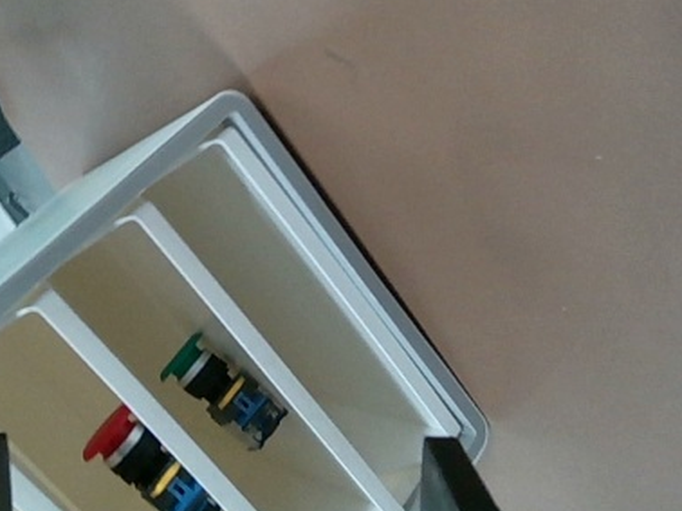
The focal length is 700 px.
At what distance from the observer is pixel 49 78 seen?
0.548m

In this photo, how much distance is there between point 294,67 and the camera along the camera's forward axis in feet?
1.141

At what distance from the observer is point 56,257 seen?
0.315 metres

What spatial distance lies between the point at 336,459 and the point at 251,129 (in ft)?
0.660

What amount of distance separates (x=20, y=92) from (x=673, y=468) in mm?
581

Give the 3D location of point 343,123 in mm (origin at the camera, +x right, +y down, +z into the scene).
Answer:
(1, -67, 355)

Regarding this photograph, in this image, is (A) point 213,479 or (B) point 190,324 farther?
(B) point 190,324

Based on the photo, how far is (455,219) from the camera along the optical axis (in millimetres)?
353

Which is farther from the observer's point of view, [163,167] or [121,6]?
[121,6]

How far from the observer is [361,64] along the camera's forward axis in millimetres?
317

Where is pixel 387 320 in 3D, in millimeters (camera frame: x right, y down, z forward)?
(27, 39, 437)

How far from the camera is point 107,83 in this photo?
1.597 feet

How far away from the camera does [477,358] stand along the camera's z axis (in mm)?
433

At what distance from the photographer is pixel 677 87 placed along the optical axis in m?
0.236

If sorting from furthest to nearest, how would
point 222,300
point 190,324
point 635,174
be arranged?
point 190,324, point 222,300, point 635,174

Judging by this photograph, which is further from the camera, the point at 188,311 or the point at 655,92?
the point at 188,311

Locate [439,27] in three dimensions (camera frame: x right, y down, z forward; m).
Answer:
(0.038, -0.090, 0.276)

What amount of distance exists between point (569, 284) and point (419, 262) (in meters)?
0.090

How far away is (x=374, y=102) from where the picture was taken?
329mm

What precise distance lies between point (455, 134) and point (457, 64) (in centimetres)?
3.7

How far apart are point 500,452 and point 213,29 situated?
335 mm

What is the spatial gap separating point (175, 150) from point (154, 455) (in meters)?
0.162

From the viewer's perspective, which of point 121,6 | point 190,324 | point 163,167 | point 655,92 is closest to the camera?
point 655,92
